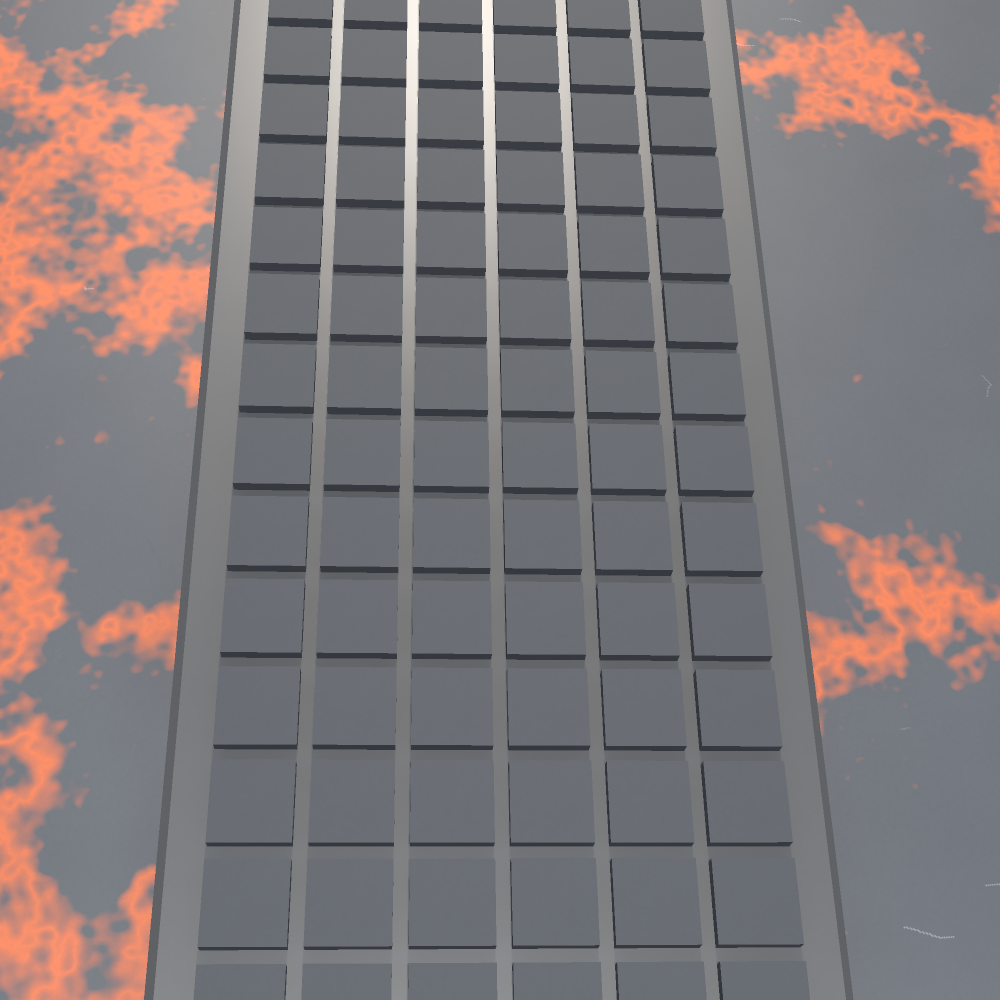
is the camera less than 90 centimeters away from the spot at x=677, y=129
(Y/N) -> Y
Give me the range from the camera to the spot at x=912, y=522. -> 33.7 centimeters or so.
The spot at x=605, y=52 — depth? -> The depth is 37.5 centimeters.
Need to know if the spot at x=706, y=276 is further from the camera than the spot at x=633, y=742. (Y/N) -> Y
